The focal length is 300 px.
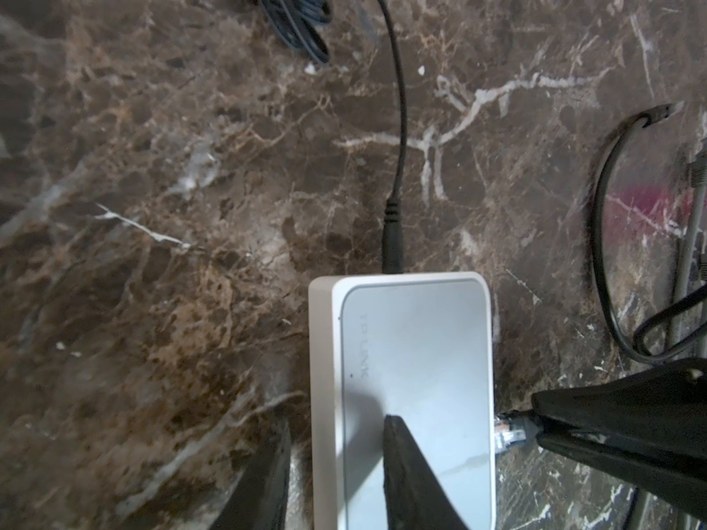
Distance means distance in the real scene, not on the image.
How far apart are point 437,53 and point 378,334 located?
0.411ft

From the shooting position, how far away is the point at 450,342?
111mm

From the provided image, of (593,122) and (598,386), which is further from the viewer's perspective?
(593,122)

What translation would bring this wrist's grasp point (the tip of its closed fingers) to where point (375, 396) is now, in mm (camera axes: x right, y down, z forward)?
(14, -12, 2)

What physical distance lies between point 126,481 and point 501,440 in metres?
0.137

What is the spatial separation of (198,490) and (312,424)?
0.130 ft

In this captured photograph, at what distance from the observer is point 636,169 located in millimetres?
231

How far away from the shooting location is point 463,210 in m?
0.148

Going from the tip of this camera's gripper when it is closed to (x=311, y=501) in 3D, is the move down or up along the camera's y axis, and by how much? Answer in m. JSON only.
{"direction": "down", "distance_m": 0.031}

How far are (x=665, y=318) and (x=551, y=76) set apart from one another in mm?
187

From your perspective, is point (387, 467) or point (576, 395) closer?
point (387, 467)

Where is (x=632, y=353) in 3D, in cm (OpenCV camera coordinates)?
(18.9, 5.6, 21.5)

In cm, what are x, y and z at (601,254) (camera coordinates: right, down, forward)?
(15.7, -0.6, 19.9)

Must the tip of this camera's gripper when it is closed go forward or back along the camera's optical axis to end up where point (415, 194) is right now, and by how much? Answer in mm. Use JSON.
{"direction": "forward", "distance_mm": 40}

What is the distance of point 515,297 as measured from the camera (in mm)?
165

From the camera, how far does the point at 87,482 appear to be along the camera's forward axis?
0.255 feet

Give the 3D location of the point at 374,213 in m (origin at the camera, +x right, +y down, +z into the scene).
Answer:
(0.008, -0.020, 0.123)

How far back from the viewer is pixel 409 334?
10.2cm

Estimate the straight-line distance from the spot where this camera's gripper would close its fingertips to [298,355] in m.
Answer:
0.027

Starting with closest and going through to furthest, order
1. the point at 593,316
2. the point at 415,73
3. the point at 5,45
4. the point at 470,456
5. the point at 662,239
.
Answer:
the point at 5,45, the point at 470,456, the point at 415,73, the point at 593,316, the point at 662,239

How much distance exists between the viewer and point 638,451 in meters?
0.123

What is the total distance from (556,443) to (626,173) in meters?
0.191

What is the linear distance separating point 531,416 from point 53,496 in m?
0.173

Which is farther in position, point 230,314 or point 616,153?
point 616,153

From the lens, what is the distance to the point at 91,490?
7.8 cm

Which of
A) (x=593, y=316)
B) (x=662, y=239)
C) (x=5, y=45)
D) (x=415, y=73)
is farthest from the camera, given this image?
(x=662, y=239)

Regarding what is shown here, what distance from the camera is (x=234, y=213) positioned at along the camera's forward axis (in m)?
0.097
